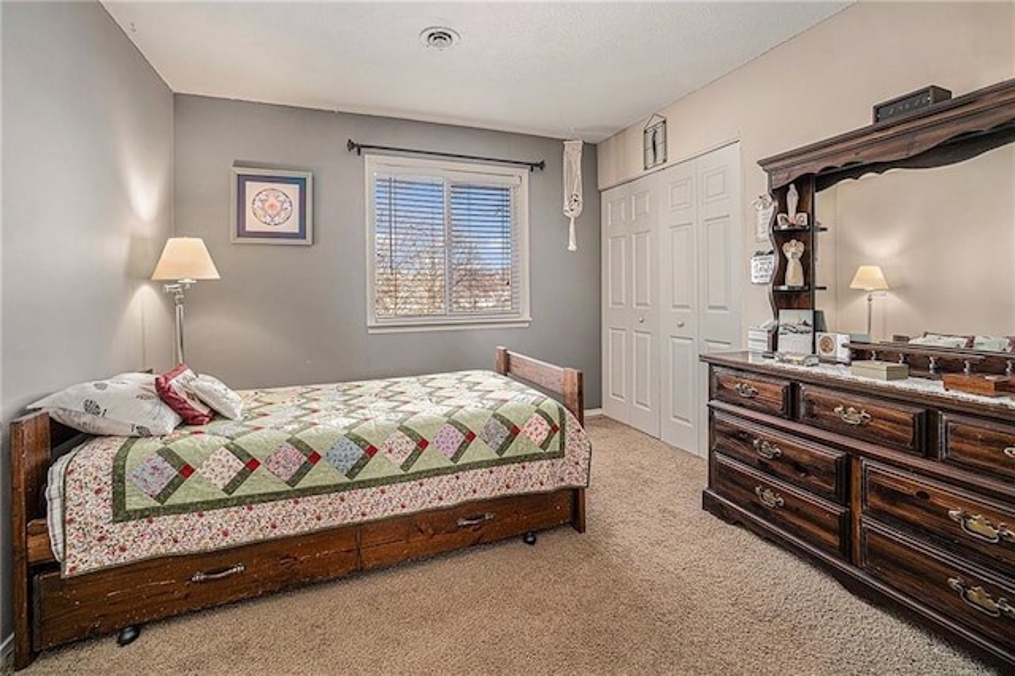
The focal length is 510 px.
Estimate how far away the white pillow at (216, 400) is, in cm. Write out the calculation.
Edge pixels: (191, 380), (242, 417)
Real span ≈ 28.4 cm
Span in pixels = √((242 - 191)² + (417 - 380)²) = 63 px
Distance = focal length × real span / span in pixels = 510 × 28.4 / 63 = 229.9 cm
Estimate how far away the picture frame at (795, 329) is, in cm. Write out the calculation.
Edge pixels: (795, 309), (795, 354)
Real span ≈ 23.4 cm
Span in pixels = 354 - 309 = 45 px
Distance = focal length × real span / span in pixels = 510 × 23.4 / 45 = 265.2 cm
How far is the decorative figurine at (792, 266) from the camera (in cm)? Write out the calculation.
Edge pixels: (793, 239), (793, 287)
Real span ≈ 25.3 cm
Span in pixels = 287 - 239 = 48 px
Distance = focal length × real span / span in pixels = 510 × 25.3 / 48 = 268.8 cm
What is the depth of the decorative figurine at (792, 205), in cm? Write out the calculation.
Edge pixels: (792, 184), (792, 222)
Real span ≈ 20.1 cm
Span in pixels = 222 - 184 = 38 px
Distance = focal length × real span / span in pixels = 510 × 20.1 / 38 = 269.8 cm
